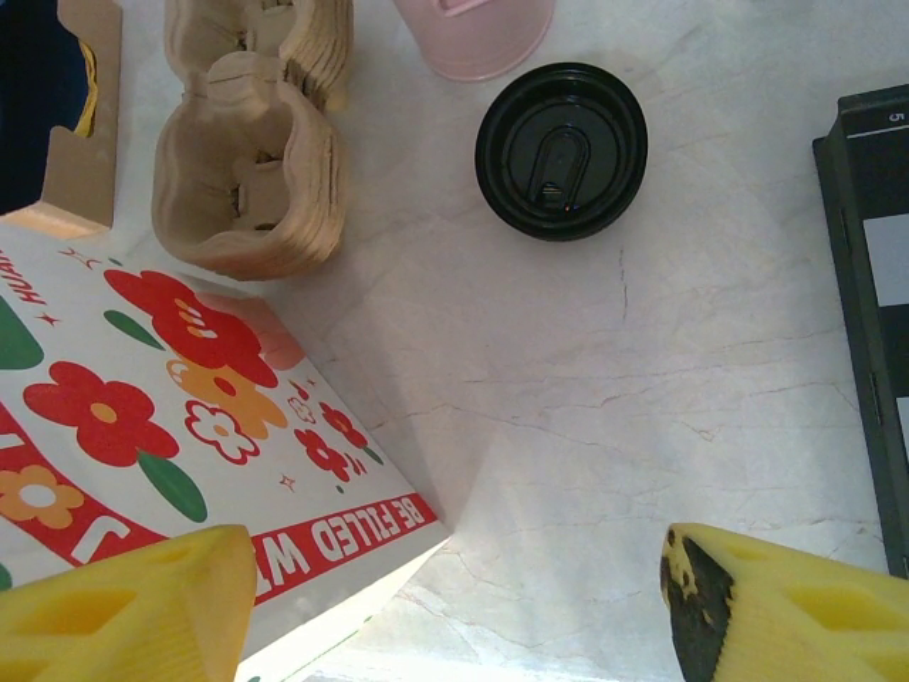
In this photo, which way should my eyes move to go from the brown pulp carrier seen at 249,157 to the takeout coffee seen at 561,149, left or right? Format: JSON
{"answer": "right"}

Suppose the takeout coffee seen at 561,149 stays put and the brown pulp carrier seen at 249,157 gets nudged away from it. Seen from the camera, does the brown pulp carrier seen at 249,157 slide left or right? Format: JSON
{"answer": "left"}

